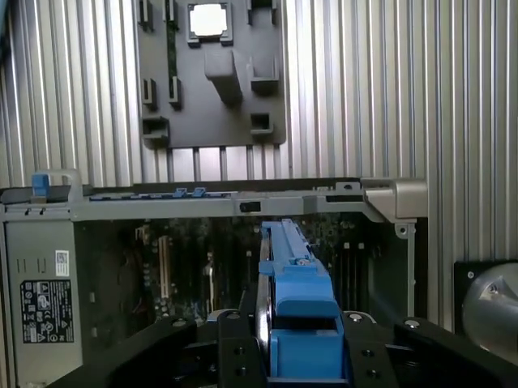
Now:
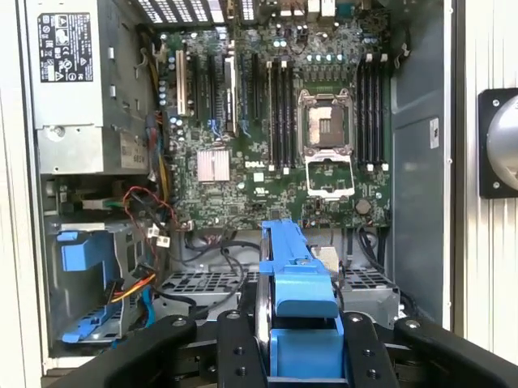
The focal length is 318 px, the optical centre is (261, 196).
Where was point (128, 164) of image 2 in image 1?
hidden
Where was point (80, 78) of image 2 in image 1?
[61, 340]
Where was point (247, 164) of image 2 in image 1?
hidden
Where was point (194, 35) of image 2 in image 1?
[176, 219]
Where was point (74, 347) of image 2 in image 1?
out of view
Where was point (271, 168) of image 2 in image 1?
hidden
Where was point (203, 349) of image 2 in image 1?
on the gripper
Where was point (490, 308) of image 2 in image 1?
out of view
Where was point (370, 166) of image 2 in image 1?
hidden
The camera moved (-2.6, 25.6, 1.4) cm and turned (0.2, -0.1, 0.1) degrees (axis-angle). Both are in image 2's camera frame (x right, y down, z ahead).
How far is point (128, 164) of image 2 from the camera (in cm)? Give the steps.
Match in image 1: hidden, so can't triangulate
Depth by eye ≈ 36.2 cm
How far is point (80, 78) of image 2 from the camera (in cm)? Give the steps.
Match in image 1: (61, 340)
Lens distortion: small
With the camera's turn undone = (61, 340) rotated by (-0.2, 0.1, -0.1) degrees = (62, 342)
Parallax in y = 342 - 78 = 264 px
Pixels from centre = 342 - 196 = 146 px
Depth = (focal length * move down - pixels from centre * move ahead) / parallax = (318 * 25.6 - 146 * 1.4) / 264 = (8140.8 - 204.4) / 264 = 7936.4 / 264 = 30.1 cm
